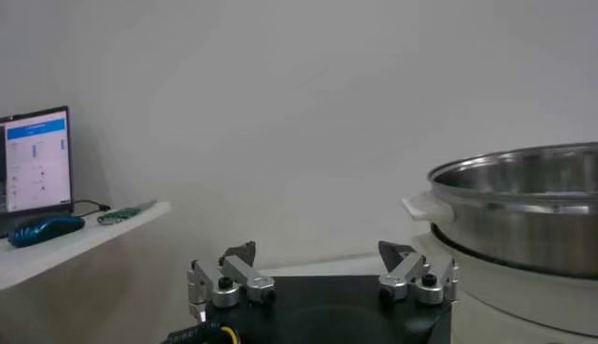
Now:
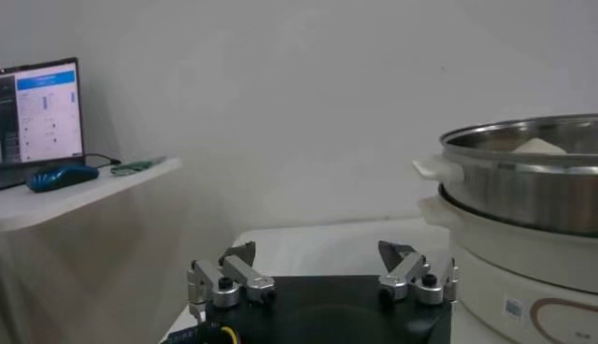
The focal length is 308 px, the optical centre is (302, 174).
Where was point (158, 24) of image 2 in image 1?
[148, 71]
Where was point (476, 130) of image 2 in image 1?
[462, 163]
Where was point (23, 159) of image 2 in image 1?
[10, 209]
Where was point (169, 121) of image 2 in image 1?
[159, 164]
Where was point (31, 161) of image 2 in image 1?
[17, 210]
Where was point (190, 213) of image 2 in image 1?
[181, 256]
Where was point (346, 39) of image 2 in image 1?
[331, 79]
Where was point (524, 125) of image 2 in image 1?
[510, 157]
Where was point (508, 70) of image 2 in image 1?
[490, 102]
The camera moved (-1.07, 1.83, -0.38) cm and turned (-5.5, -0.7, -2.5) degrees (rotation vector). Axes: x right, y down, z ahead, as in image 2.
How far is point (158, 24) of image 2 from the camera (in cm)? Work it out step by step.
Match in image 1: (148, 71)
Lens distortion: small
With the camera's turn undone = (148, 71) rotated by (5.5, 0.7, 2.5) degrees = (152, 31)
Parallax in y = 31 - 24 = 7 px, too small to triangulate
Depth: about 70.0 cm
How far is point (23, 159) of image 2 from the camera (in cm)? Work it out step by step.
Match in image 1: (10, 209)
Lens distortion: small
With the camera's turn undone = (10, 209) rotated by (5.5, 0.7, 2.5) degrees = (18, 167)
Parallax in y = 167 - 159 = 8 px, too small to triangulate
Depth: about 72.7 cm
